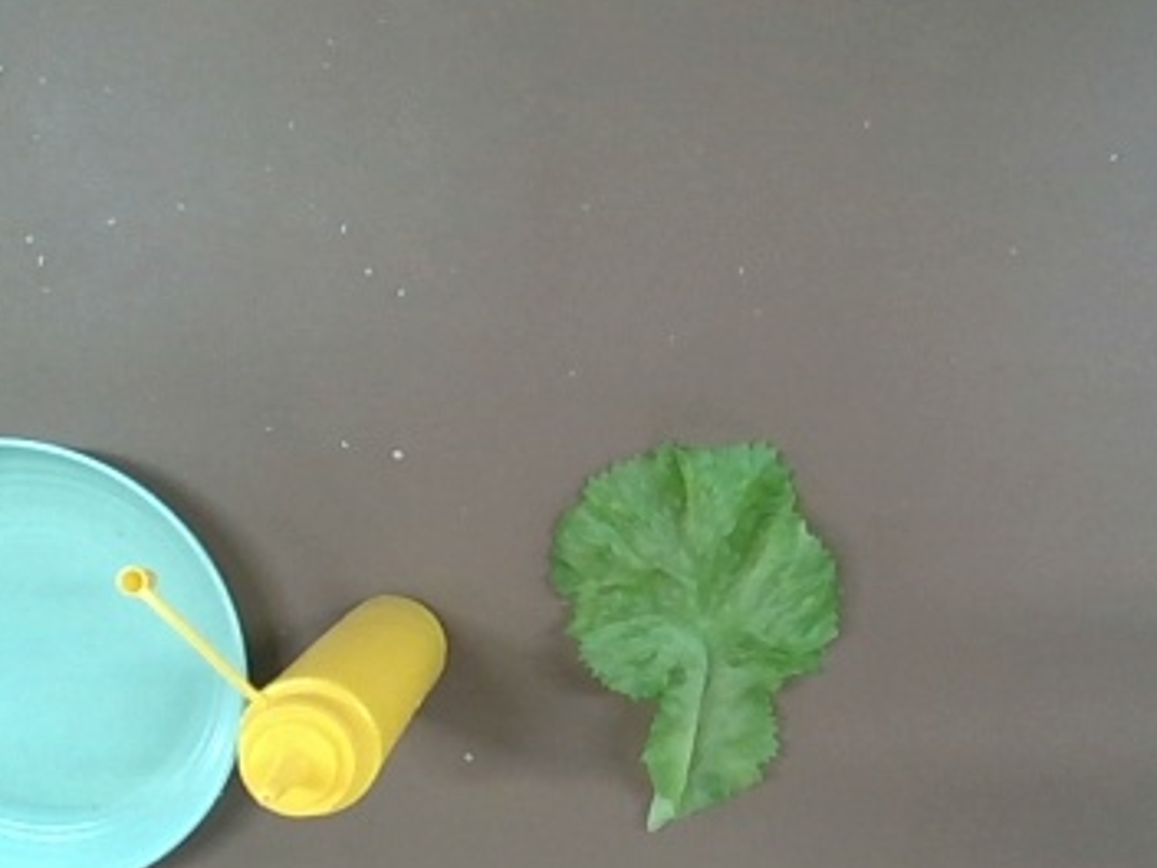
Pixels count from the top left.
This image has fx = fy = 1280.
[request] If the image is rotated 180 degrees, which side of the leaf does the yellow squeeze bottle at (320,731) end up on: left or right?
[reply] Right
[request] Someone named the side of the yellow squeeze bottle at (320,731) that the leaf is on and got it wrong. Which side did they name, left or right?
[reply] Left
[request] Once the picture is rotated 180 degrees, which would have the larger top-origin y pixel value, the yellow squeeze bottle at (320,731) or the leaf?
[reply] The leaf
